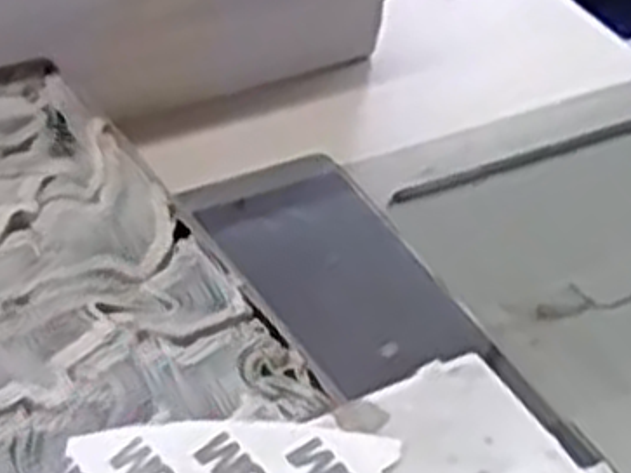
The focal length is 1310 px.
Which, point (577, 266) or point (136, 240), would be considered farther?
point (577, 266)

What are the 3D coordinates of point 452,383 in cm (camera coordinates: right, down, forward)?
(2.4, 2.6, 24.2)

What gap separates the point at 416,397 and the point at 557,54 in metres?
0.64

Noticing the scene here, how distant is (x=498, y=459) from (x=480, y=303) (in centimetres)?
39.2

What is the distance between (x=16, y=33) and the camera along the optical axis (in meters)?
0.62

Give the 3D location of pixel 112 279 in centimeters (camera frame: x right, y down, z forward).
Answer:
(-8.3, 1.8, 53.6)

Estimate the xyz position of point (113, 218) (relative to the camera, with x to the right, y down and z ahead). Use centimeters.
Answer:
(-8.7, -0.8, 56.5)

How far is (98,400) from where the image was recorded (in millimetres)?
495

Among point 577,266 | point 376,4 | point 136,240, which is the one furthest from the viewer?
point 376,4

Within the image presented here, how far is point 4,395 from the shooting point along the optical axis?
0.49 m

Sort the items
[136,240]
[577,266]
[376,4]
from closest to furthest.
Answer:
[136,240] < [577,266] < [376,4]

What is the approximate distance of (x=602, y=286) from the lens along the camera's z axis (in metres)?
0.65

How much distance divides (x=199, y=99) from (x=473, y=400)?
1.652ft

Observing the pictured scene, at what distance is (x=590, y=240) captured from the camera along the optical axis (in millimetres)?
667

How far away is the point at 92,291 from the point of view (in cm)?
53.1

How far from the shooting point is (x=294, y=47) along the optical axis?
738 mm

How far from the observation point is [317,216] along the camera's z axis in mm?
611

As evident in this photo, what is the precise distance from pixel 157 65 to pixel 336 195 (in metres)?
0.13

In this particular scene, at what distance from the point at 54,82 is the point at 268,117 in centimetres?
13.4

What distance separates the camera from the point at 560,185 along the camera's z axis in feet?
2.30

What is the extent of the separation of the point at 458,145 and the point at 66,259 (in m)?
0.26
